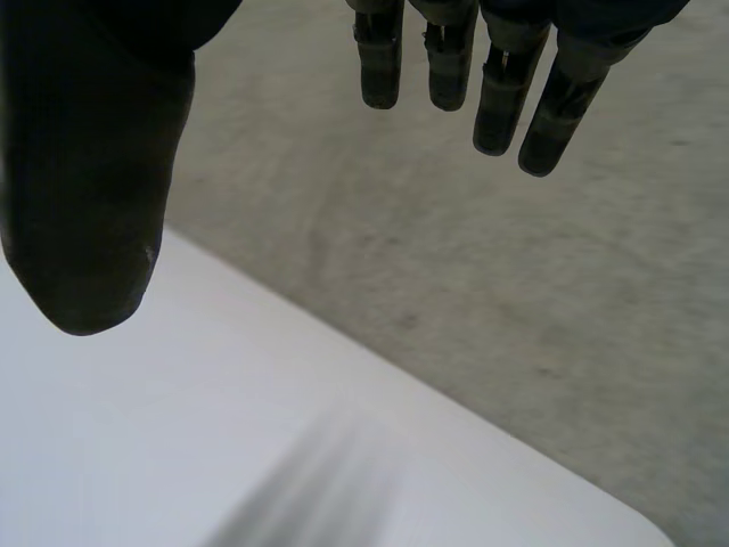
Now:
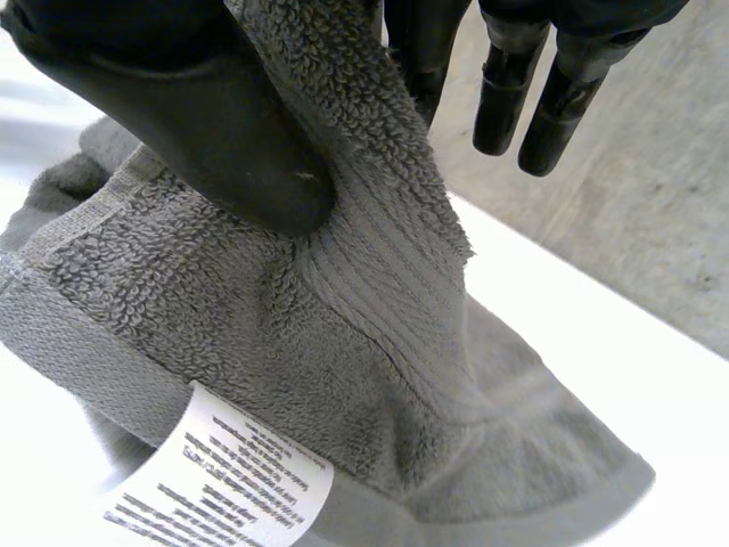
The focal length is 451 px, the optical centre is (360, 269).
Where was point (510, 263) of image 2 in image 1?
[235, 321]
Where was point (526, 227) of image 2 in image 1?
[264, 276]
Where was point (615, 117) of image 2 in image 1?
[329, 175]
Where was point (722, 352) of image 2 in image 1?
[426, 380]
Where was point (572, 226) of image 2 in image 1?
[303, 274]
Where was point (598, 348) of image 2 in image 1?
[307, 403]
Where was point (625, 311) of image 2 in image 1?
[348, 354]
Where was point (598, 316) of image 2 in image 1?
[318, 366]
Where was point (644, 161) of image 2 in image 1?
[355, 215]
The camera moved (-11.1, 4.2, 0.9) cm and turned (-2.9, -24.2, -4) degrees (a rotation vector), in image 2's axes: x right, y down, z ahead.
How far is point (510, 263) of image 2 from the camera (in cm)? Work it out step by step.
Match in image 1: (235, 321)
Lens distortion: small
With the camera's turn undone = (235, 321) rotated by (2.9, 24.2, 4) degrees = (427, 295)
Disparity in x = 427 - 510 = -83 px
Pixels from centre = 427 - 360 = 67 px
Depth = (focal length × move right - pixels from centre × move ahead) / disparity = (451 × (-11.1) - 67 × 0.9) / (-83) = (-5006.1 - 60.3) / (-83) = -5066.4 / (-83) = 61.0 cm
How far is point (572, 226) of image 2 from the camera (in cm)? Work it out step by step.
Match in image 1: (303, 274)
Lens distortion: small
With the camera's turn undone = (303, 274) rotated by (2.9, 24.2, 4) degrees = (498, 253)
Disparity in x = 498 - 572 = -74 px
Pixels from centre = 498 - 360 = 138 px
Depth = (focal length × move right - pixels from centre × move ahead) / disparity = (451 × (-11.1) - 138 × 0.9) / (-74) = (-5006.1 - 124.2) / (-74) = -5130.3 / (-74) = 69.3 cm
